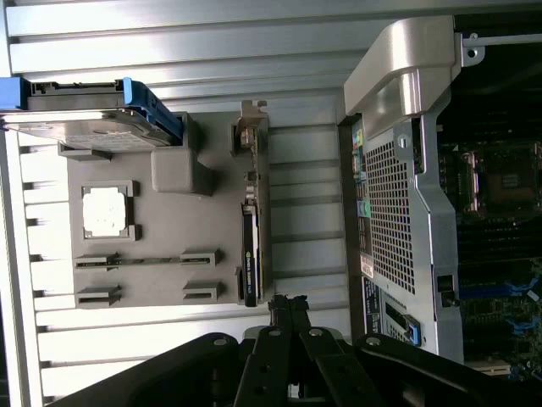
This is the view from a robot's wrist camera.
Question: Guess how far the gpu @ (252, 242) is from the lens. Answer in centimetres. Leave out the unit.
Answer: 28.8

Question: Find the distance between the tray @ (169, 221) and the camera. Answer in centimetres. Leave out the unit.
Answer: 36.2

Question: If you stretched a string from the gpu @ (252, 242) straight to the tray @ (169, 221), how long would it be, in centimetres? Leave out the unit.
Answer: 12.1

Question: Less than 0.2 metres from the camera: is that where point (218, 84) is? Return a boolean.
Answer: false

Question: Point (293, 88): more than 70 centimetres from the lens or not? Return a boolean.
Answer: false

